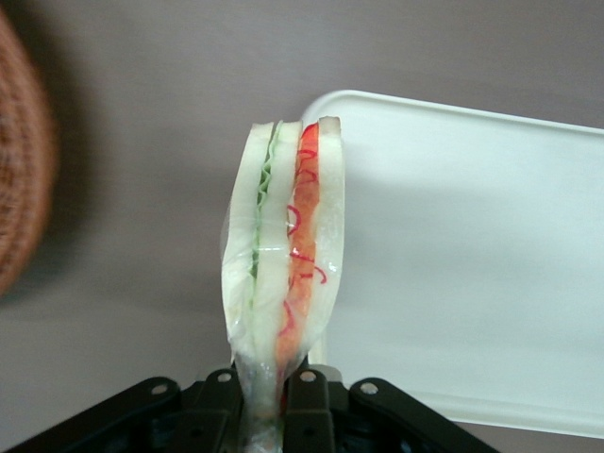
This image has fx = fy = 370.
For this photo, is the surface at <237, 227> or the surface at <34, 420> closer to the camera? the surface at <237, 227>
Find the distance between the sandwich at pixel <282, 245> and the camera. about 14.1 centimeters
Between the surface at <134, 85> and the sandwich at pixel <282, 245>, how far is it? about 19.4 centimeters
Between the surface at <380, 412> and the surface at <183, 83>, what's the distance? about 24.4 centimeters
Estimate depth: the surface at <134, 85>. about 25.7 centimeters
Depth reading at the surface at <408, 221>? about 28.4 centimeters
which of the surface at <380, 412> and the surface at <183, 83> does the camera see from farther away the surface at <183, 83>
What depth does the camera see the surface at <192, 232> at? about 29.0 centimeters
